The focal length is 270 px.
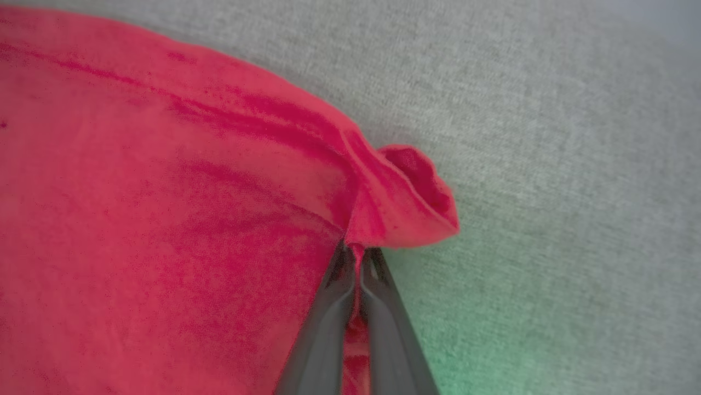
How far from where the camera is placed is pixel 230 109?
0.101 metres

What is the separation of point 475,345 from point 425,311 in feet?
0.073

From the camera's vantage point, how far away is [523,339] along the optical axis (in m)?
0.097

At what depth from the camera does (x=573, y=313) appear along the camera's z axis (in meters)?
0.098

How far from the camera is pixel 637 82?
105mm

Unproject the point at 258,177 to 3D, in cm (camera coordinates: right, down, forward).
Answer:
(-3.4, -0.7, 10.1)

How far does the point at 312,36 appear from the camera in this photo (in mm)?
107

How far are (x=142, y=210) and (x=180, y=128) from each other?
0.117 feet

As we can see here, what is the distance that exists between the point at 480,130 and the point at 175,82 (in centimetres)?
11.9

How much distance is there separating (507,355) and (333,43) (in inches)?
5.33

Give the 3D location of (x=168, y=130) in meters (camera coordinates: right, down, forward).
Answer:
(-0.067, -0.025, 0.100)

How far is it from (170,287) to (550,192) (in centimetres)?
14.7

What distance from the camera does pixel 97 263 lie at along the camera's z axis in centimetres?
10.1

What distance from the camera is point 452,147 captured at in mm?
105

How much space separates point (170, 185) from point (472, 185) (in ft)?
0.377

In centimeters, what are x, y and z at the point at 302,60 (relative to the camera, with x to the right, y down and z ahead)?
(-1.8, -5.4, 10.6)

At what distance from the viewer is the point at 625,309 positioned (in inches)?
3.94

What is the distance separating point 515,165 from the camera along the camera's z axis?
0.338 ft
